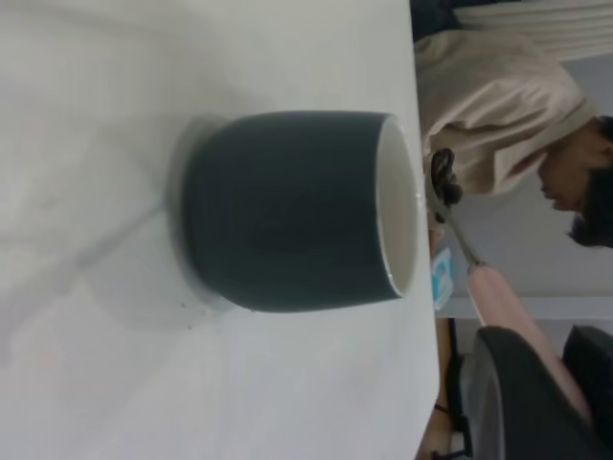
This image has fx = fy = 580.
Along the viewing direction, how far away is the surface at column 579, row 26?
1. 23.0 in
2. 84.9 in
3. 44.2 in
3

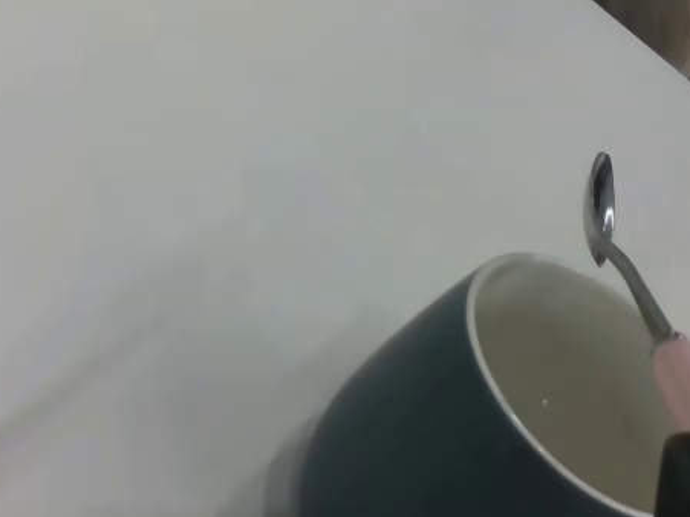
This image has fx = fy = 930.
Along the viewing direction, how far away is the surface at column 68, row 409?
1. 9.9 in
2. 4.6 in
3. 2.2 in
1

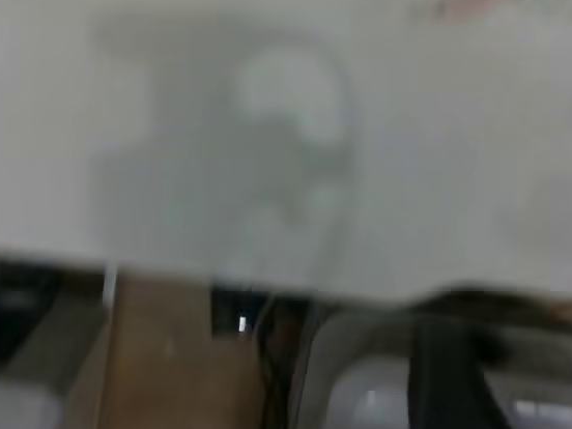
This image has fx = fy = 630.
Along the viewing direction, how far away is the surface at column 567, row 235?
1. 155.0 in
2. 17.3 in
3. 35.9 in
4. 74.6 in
2

